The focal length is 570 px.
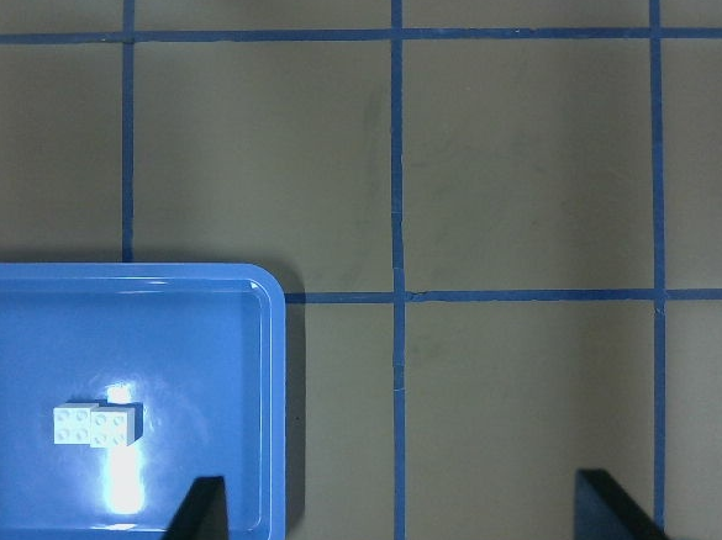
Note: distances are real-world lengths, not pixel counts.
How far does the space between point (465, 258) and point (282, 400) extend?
8.12 inches

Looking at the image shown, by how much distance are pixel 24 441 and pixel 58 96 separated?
0.315 metres

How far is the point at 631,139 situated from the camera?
527mm

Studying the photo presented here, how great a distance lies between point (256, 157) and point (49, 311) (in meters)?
0.233

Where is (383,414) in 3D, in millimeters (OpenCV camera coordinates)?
(20, 132, 520)

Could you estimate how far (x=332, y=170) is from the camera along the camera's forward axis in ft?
1.710

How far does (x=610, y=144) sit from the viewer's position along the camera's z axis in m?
0.526

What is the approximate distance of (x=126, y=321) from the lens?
0.515m

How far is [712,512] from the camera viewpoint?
525mm

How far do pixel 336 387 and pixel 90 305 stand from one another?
23.4cm

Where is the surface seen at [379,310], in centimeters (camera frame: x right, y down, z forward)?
(1.7, 3.6, 52.1)

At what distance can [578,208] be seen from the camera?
52.5 centimetres

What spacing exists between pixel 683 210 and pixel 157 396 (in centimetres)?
50.7

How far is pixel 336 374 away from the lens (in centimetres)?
51.9

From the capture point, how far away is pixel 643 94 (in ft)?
1.729

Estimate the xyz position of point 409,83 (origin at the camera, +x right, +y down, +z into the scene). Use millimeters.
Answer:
(44, -169, 523)

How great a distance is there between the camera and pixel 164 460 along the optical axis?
51.4cm

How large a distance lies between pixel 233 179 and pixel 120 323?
166 millimetres
